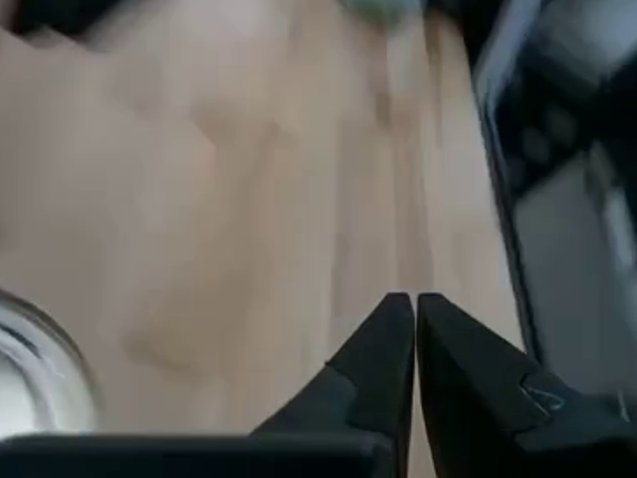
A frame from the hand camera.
### Of the point at (x=427, y=345) and the point at (x=541, y=443), which sits deeper in the scene?
the point at (x=427, y=345)

### Of the point at (x=394, y=347) and the point at (x=109, y=317), which sits deeper in the scene?
the point at (x=109, y=317)

### Of the point at (x=272, y=153) and the point at (x=426, y=32), which sits deeper in the scene?
the point at (x=426, y=32)

### What distance is the point at (x=249, y=107) from the camera at, in centimeters? Roughly is fine.
approximately 33 centimeters

### Distance from the point at (x=427, y=345) to the point at (x=426, y=32), in centimeters? Roughly is fine.
approximately 48 centimeters

### How much distance lies between the point at (x=272, y=153) and the point at (x=109, y=317), point to point, in centimeters? Roughly is fine.
approximately 14 centimeters

